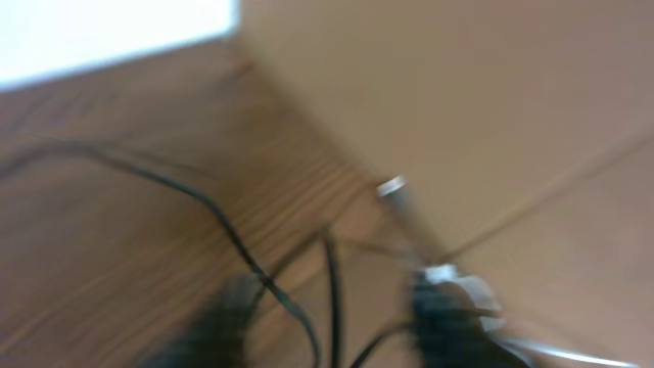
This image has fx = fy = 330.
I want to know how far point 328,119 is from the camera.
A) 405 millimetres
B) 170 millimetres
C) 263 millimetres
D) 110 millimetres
A)
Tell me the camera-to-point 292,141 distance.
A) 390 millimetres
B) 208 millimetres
A)
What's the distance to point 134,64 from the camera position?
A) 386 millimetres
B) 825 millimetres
A)
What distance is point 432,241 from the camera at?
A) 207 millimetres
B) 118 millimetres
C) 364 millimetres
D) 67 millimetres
C)
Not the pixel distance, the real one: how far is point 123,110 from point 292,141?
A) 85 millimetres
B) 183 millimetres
B)
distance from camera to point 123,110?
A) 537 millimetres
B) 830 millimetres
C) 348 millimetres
C)
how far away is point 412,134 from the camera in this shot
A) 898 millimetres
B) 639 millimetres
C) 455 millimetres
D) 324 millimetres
D)
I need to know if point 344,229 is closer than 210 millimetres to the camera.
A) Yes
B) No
B)
